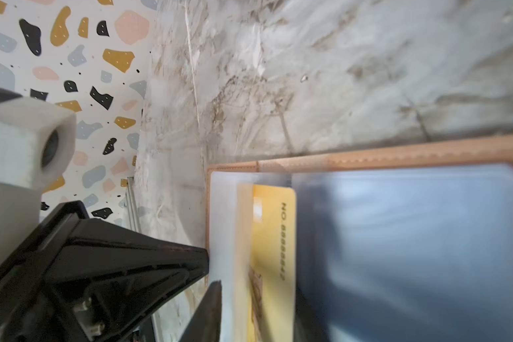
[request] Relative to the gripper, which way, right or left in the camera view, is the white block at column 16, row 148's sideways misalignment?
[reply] Left
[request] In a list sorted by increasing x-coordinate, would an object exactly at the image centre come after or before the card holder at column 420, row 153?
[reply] Before
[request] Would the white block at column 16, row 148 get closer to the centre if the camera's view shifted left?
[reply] Yes
